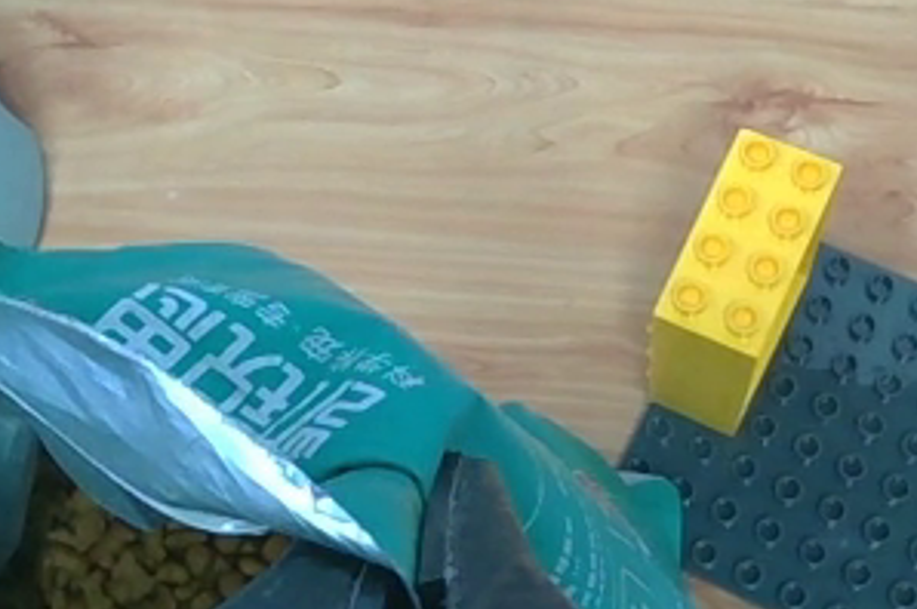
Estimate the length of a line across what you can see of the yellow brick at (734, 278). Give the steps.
Physical span ≈ 3.5 cm
Edges: (680, 254), (796, 305)
Apparent span = sqrt((796 - 680)^2 + (305 - 254)^2) = 127 px
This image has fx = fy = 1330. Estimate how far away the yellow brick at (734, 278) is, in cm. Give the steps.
Depth = focal length * physical span / apparent span = 1330 * 3.5 / 127 = 36.7 cm
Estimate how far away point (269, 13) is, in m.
0.55
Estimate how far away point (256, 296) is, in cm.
13.3
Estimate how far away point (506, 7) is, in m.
0.53
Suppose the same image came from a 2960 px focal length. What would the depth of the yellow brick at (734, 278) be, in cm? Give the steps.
Depth = focal length * physical span / apparent span = 2960 * 3.5 / 127 = 81.6 cm
